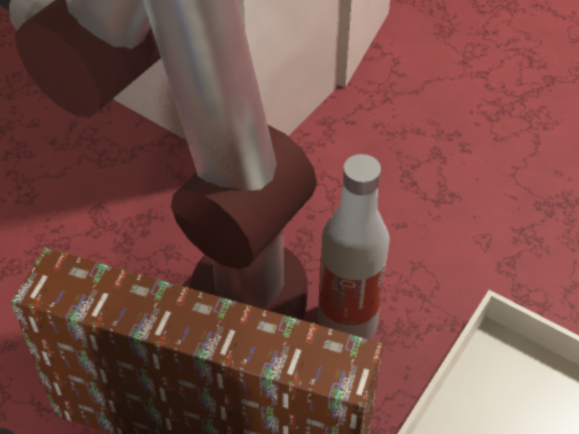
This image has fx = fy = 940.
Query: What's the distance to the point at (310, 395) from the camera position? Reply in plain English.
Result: It's 27.2 in away.
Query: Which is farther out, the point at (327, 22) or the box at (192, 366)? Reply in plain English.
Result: The point at (327, 22) is the farther one.
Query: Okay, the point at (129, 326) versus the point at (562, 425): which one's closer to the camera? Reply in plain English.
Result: The closer one is the point at (129, 326).
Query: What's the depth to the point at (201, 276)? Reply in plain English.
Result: It's about 36.9 in away.
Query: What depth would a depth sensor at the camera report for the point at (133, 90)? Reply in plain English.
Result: Somewhere near 43.3 in.
